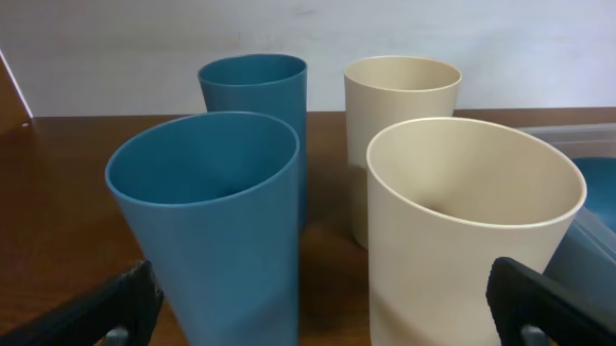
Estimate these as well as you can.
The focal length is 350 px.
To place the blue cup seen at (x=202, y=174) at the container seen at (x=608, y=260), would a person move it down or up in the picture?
down
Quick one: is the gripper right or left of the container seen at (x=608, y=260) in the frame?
left
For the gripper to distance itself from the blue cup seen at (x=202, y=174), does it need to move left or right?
right
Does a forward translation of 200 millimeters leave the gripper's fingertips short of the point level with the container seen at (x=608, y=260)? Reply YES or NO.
NO
